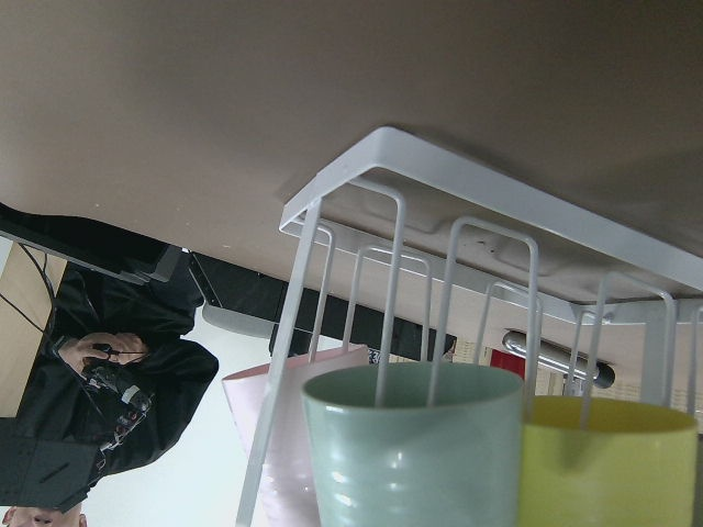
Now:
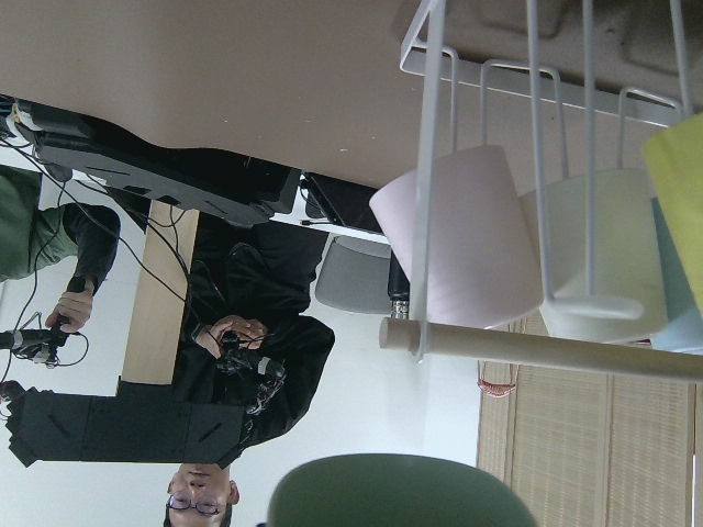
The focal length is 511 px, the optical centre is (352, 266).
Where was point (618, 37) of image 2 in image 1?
[489, 247]
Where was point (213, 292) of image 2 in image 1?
[86, 307]
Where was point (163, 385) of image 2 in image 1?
[5, 418]
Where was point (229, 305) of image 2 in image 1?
[102, 322]
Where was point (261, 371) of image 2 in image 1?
[126, 400]
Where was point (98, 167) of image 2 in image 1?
out of view
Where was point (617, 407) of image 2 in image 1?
hidden
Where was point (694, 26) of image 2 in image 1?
[556, 256]
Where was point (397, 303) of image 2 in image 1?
hidden
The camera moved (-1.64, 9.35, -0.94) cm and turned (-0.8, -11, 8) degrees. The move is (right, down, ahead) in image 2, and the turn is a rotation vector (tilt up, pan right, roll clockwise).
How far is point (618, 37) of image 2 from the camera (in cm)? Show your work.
Match in image 1: (489, 247)
Lens distortion: small
With the camera's turn undone = (489, 247) rotated by (0.8, 11, -8) degrees = (596, 211)
Disparity in y = 211 − 37 = 174 px
Pixels from centre = 211 − 266 = -55 px
Depth = (focal length × move down − pixels from centre × move ahead) ÷ disparity = (511 × 9.35 − (-55) × (-0.94)) ÷ 174 = (4777.85 − 51.7) ÷ 174 = 4726.15 ÷ 174 = 27.2 cm
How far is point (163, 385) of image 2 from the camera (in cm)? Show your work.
Match in image 1: (5, 418)
Lens distortion: small
With the camera's turn undone = (5, 418) rotated by (0.8, 11, -8) degrees = (155, 432)
Disparity in y = 432 − 385 = 47 px
Pixels from centre = 432 − 266 = 166 px
Depth = (focal length × move down − pixels from centre × move ahead) ÷ disparity = (511 × 9.35 − 166 × (-0.94)) ÷ 47 = (4777.85 − (-156.04)) ÷ 47 = 4933.89 ÷ 47 = 105.0 cm
